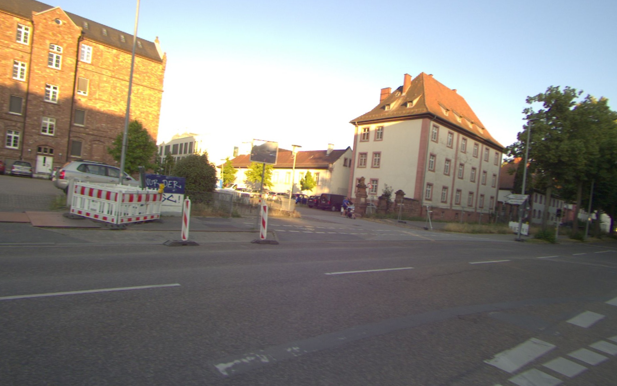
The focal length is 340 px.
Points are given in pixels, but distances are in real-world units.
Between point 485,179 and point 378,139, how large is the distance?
18.9 meters

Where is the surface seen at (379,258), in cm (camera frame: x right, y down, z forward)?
(211, 188, 999)

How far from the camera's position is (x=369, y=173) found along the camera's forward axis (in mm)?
43497

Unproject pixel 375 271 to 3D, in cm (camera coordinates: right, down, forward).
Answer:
(158, 176, 784)

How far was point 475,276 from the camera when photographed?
28.2 ft

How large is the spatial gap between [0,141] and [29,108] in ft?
15.5

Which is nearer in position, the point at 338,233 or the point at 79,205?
the point at 79,205

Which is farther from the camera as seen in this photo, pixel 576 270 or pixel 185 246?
pixel 576 270

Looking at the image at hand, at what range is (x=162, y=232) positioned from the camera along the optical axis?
10597mm

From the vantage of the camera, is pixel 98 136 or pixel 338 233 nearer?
pixel 338 233

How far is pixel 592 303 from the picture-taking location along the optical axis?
6914 mm

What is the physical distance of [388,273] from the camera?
772cm

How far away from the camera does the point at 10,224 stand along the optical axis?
8584 mm

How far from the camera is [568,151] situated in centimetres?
2589

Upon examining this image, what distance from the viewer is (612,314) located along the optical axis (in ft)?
20.3

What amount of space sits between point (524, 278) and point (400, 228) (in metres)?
14.6

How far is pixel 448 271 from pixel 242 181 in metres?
62.4

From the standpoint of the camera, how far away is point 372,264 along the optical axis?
8700mm

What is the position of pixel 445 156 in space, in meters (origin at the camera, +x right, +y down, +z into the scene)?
(16.80, -4.25, 41.26)

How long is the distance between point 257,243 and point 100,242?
4212 millimetres

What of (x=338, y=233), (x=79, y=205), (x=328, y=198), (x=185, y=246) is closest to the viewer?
(x=185, y=246)

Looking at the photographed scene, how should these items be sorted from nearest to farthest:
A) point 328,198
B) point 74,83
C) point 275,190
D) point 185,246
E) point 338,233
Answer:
point 185,246
point 338,233
point 328,198
point 74,83
point 275,190

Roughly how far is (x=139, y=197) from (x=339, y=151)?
42988mm
